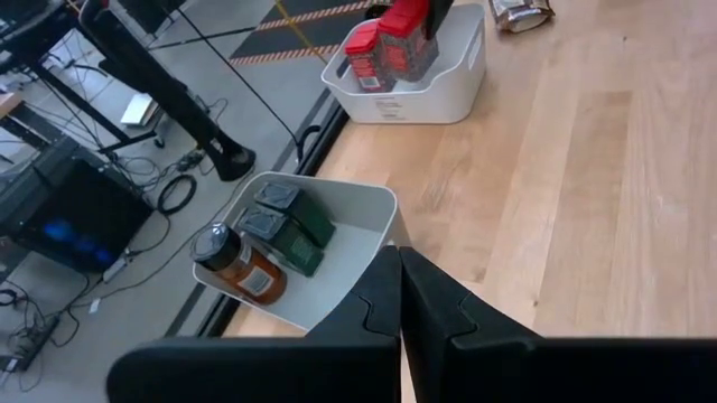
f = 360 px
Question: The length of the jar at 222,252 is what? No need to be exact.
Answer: Around 108mm, longest side.

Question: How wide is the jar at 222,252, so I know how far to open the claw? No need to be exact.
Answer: 41mm, roughly.

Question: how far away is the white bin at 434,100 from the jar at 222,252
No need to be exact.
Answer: Best guess: 287mm.

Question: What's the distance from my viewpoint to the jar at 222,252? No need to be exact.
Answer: Around 329mm.

